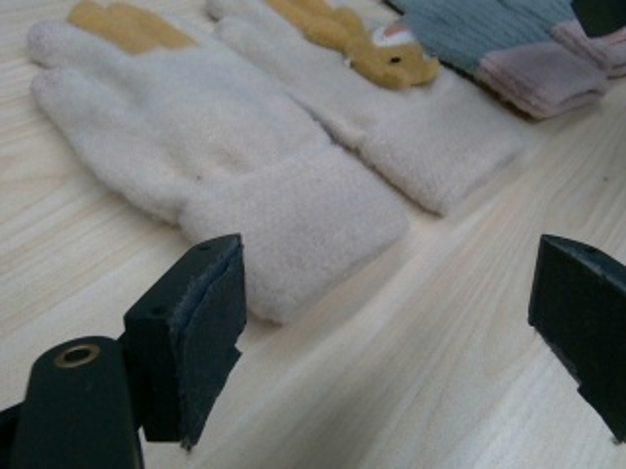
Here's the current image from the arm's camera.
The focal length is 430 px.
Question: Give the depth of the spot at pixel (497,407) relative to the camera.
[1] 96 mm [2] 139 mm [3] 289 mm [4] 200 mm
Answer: 2

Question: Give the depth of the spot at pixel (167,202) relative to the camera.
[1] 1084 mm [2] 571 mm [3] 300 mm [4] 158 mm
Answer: 4

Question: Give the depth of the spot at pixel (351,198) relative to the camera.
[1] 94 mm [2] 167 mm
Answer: 2

